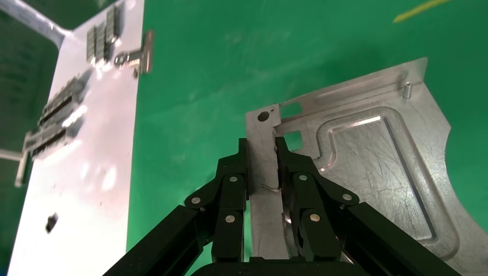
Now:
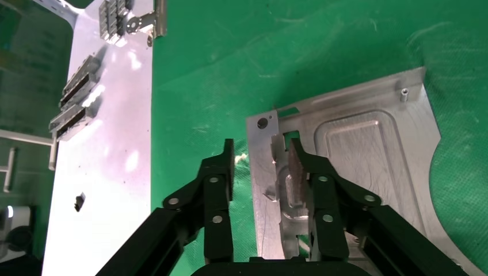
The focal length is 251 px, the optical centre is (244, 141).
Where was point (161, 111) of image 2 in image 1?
[143, 141]
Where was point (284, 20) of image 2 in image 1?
[253, 72]
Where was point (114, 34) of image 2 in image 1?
[101, 59]
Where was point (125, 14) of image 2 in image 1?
[113, 41]
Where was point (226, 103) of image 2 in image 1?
[201, 139]
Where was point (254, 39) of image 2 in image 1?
[227, 85]
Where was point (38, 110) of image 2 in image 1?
[9, 122]
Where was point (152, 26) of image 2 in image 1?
[139, 61]
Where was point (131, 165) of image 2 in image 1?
[109, 187]
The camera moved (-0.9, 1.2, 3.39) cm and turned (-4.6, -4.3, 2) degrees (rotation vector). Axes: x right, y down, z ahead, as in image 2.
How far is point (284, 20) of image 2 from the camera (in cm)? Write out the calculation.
Match in image 1: (253, 72)
Lens distortion: small
Corrected for the turn = (253, 72) rotated by (4.6, 4.3, -2) degrees = (270, 49)
Disparity in y = 49 − 20 = 29 px
Pixels from centre = 49 − 141 = -92 px
Depth = (focal length × move down − pixels from centre × move ahead) ÷ disparity = (251 × 1.2 − (-92) × 3.39) ÷ 29 = (301.2 − (-311.88)) ÷ 29 = 613.08 ÷ 29 = 21.1 cm
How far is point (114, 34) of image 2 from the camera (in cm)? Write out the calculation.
Match in image 1: (101, 59)
Lens distortion: small
Corrected for the turn = (101, 59) rotated by (4.6, 4.3, -2) degrees = (118, 45)
Disparity in y = 45 − 34 = 11 px
Pixels from centre = 45 − 141 = -96 px
Depth = (focal length × move down − pixels from centre × move ahead) ÷ disparity = (251 × 1.2 − (-96) × 3.39) ÷ 11 = (301.2 − (-325.44)) ÷ 11 = 626.64 ÷ 11 = 57.0 cm
